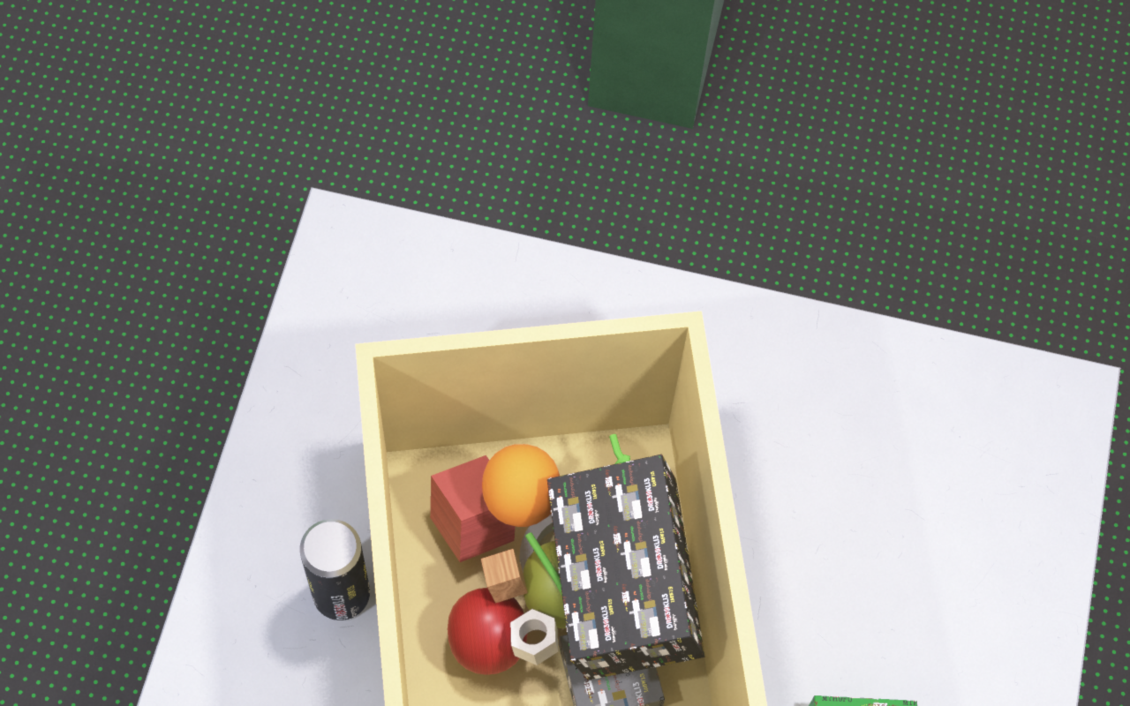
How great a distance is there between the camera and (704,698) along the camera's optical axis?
69.65 inches

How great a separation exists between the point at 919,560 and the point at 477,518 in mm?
423

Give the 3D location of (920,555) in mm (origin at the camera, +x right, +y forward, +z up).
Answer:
(334, 1836, -190)

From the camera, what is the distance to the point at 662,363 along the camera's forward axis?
1748mm

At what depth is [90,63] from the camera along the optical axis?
2853mm

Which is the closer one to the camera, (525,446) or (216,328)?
(525,446)

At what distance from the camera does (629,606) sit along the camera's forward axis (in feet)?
5.287

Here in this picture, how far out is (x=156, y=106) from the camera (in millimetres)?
2825

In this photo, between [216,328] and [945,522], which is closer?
[945,522]

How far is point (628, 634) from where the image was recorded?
1602 millimetres

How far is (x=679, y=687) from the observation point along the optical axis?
5.817 feet

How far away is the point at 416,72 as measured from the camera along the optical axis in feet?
9.391

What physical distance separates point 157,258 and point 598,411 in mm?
1089

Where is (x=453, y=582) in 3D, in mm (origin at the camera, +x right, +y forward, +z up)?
(-103, 1808, -213)

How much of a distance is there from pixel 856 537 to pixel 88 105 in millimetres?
1474

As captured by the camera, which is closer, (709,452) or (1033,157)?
(709,452)

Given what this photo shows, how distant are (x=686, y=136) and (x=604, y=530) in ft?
4.205
